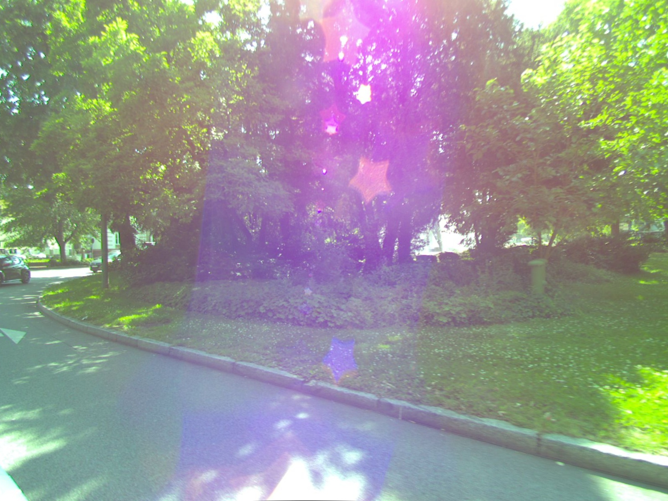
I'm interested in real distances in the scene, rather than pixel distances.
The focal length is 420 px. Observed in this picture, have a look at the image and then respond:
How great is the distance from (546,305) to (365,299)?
9.79 feet

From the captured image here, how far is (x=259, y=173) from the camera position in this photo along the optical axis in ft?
30.0

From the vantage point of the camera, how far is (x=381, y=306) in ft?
22.4

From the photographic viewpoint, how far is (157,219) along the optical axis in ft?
61.0

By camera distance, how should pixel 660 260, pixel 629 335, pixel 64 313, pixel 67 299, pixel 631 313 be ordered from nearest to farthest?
pixel 629 335 → pixel 631 313 → pixel 64 313 → pixel 67 299 → pixel 660 260

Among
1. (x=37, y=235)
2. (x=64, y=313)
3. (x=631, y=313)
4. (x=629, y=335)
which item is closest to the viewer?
(x=629, y=335)

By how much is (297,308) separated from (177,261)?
6.30 m

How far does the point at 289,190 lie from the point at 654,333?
796cm

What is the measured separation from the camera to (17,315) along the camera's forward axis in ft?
33.1

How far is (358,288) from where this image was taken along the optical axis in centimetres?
840

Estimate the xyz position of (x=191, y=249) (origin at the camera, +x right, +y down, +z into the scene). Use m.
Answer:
(-4.41, -0.04, 12.62)

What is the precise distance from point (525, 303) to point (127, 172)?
8737mm

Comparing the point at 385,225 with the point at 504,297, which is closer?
the point at 504,297

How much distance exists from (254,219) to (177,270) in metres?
14.3

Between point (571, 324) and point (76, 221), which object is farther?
point (76, 221)

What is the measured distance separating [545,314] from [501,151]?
360 cm

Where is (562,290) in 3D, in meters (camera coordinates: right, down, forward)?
(4.29, 0.73, 8.12)

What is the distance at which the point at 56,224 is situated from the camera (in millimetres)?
42768

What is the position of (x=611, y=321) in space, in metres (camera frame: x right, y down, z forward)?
(4.09, 1.02, 6.42)

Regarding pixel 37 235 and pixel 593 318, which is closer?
pixel 593 318

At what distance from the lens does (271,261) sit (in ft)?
44.0

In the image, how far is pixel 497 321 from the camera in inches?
262

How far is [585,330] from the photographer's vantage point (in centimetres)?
598
